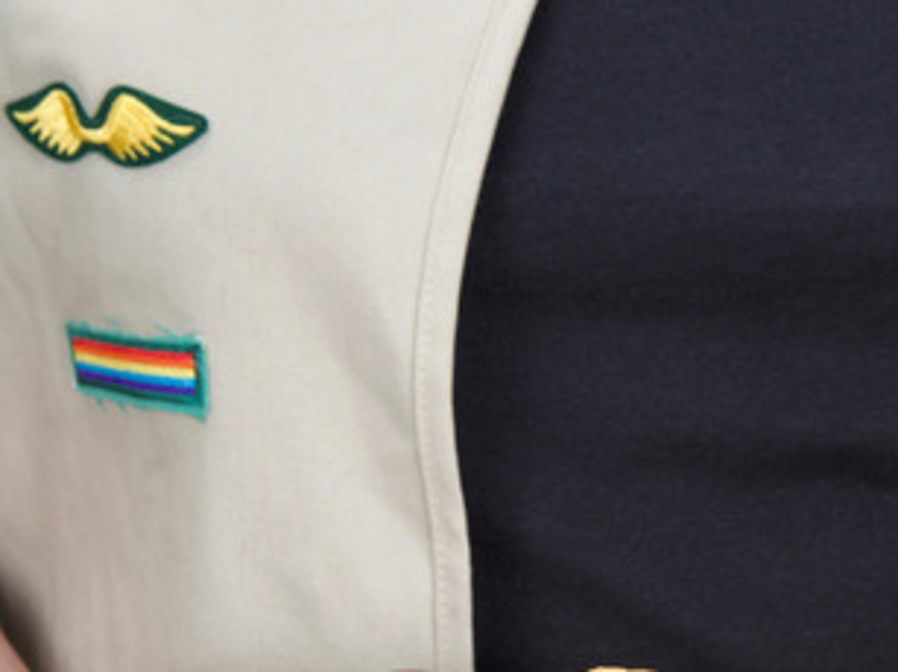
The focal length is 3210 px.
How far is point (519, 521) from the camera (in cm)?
74.1
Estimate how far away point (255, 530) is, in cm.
73.7
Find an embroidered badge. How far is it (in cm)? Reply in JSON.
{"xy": [112, 132], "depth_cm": 72.4}
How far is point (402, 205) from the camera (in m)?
0.705
